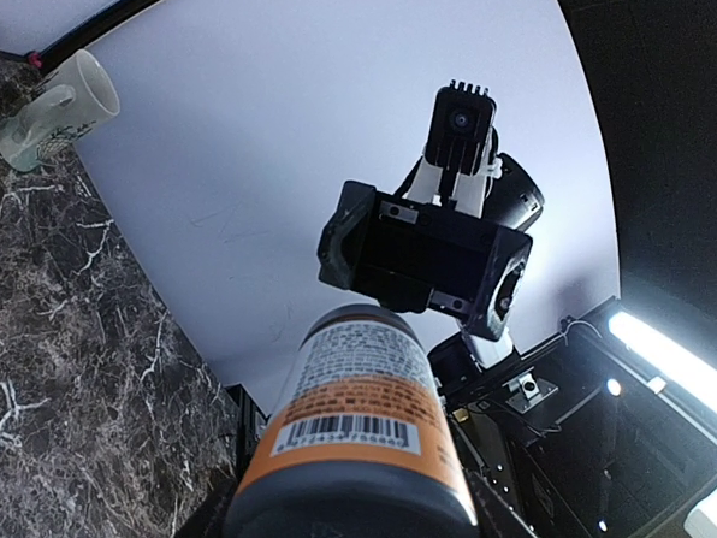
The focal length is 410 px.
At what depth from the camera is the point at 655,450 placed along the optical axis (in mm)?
2960

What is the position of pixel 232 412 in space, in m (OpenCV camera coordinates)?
(-0.225, 0.258, 0.690)

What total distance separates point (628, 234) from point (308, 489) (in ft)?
12.033

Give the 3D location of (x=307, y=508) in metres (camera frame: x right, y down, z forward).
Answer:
(-0.008, 0.040, 0.060)

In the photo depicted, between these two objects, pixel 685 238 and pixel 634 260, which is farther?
pixel 634 260

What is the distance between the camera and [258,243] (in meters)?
0.712

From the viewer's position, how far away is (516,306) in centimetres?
87.6

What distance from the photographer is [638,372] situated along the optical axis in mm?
681

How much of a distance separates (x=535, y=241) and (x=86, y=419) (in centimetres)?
84.6

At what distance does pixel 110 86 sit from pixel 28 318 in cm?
28.9

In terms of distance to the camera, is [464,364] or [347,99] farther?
[347,99]

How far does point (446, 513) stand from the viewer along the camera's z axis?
61 mm

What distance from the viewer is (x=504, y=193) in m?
0.316

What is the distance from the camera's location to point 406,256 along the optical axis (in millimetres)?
268

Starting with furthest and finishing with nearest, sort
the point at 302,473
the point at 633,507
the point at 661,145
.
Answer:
1. the point at 633,507
2. the point at 661,145
3. the point at 302,473

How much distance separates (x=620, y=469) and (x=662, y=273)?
2163 millimetres

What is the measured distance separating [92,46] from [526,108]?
808mm

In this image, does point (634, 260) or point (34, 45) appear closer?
point (34, 45)

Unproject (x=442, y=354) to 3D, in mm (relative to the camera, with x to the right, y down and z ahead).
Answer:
(125, 127, 599)

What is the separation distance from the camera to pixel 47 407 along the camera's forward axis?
275mm

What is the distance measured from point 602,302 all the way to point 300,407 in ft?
3.500

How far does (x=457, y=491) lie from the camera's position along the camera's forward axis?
0.065m

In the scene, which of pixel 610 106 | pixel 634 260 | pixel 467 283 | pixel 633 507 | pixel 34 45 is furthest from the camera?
pixel 633 507
